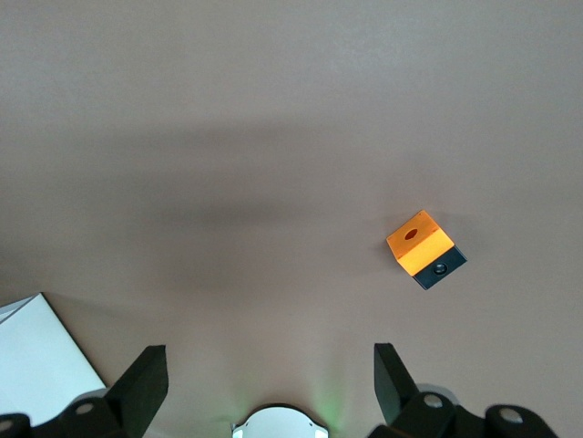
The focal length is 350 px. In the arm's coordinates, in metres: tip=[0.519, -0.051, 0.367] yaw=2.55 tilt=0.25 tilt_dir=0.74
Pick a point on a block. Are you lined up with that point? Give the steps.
Block: pixel (422, 246)
Going straight down, the gripper lands at: (298, 172)
Offset right in the image ≈ 0.165 m
Offset up in the image ≈ -0.082 m
Image right, in the arm's axes = (cos(yaw), sin(yaw)) = (cos(2.55), sin(2.55)) = (-0.830, 0.558)
Image up, in the arm's axes = (-sin(yaw), cos(yaw)) = (-0.558, -0.830)
Move = offset right × image right + offset up × image up = 0.165 × (-0.830, 0.558) + (-0.082) × (-0.558, -0.830) = (-0.091, 0.160) m
Goal = tip + move = (0.519, -0.051) + (-0.091, 0.160) = (0.428, 0.109) m
Length of the move = √((-0.091)² + 0.160²) = 0.184 m
Lined up (within 0.02 m)? 0.184 ≥ 0.02, so no
